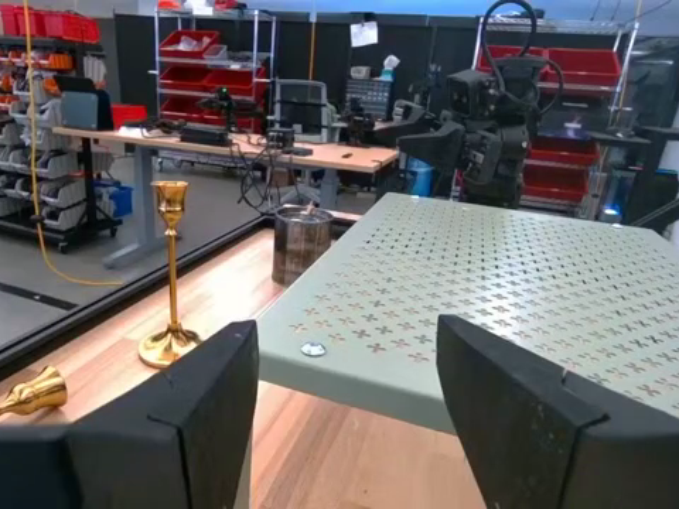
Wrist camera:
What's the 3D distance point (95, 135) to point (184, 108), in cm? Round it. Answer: 126 cm.
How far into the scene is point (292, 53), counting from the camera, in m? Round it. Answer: 3.80 m.
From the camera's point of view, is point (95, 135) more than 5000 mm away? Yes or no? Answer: No.
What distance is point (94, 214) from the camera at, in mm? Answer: 3114 mm.
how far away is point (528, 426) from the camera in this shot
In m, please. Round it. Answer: 0.07 m.
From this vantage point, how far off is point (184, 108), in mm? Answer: 3580 mm.
